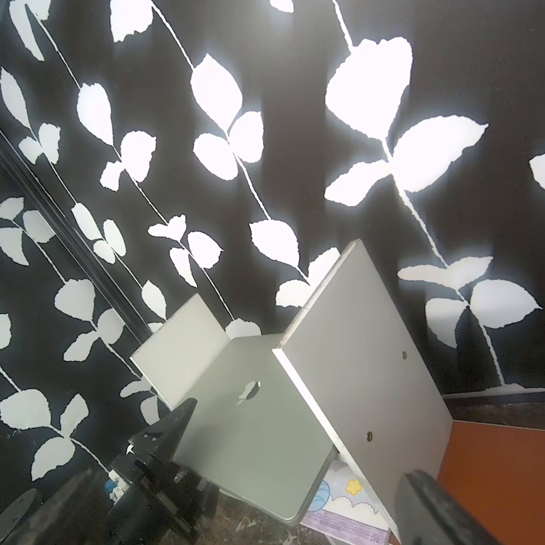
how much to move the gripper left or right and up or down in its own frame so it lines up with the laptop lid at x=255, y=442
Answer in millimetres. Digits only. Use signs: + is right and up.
(7, -197)
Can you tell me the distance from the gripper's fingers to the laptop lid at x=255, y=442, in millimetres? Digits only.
271
